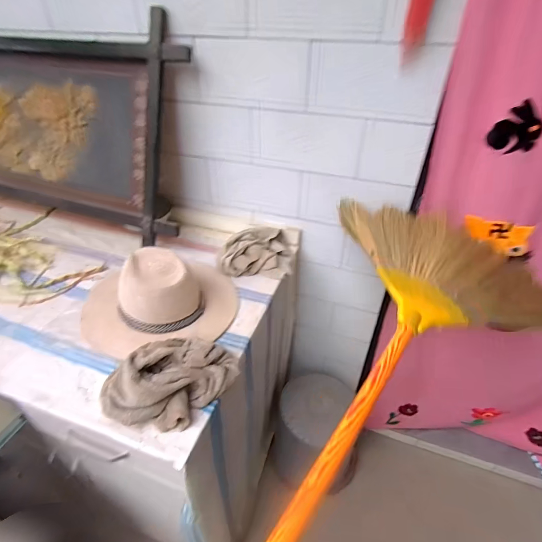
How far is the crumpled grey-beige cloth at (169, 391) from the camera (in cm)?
57.3
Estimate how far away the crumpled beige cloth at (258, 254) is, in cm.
89.7
